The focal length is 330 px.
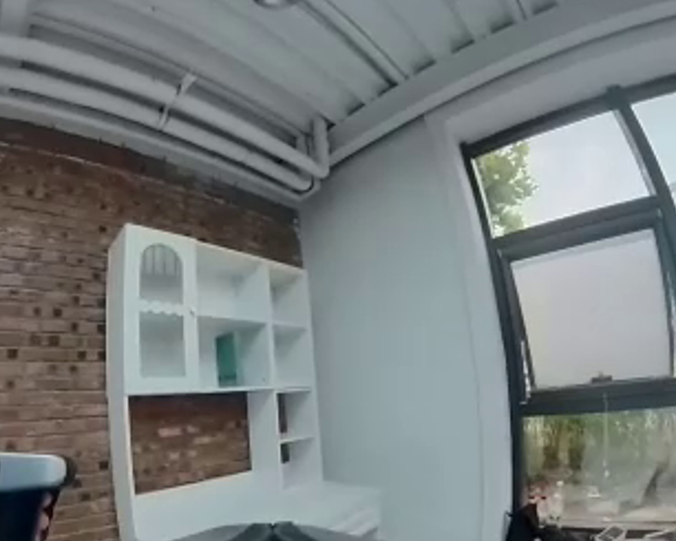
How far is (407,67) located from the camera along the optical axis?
1.947 m

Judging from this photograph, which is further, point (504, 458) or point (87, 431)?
point (504, 458)

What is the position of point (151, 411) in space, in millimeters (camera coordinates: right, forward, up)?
(-825, 1245, -601)

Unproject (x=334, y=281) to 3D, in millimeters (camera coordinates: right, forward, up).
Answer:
(-19, 2171, -67)

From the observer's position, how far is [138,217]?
5.024ft

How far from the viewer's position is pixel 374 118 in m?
2.101

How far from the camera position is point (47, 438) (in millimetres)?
874

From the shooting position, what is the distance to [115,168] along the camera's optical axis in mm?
1516

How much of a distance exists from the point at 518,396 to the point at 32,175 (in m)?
2.555

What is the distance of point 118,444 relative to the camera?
941 mm

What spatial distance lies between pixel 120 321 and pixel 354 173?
1.710 meters

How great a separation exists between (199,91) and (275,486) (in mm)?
2153

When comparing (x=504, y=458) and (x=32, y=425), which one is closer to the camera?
(x=32, y=425)

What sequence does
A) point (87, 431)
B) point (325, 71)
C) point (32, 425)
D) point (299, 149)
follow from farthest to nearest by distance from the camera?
point (299, 149) → point (325, 71) → point (87, 431) → point (32, 425)

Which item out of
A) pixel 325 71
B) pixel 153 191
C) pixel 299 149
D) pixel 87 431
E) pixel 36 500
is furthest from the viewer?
pixel 299 149

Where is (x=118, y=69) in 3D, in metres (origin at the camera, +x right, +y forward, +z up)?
(-0.882, 1.243, 0.934)

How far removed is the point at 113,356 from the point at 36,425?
0.431m

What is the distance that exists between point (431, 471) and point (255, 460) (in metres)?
0.915

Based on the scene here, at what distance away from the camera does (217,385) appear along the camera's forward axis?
1442 millimetres

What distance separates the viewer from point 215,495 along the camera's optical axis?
1.231 metres

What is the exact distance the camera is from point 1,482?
0.131 m

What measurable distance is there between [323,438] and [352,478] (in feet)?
1.035

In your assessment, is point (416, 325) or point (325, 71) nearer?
point (416, 325)
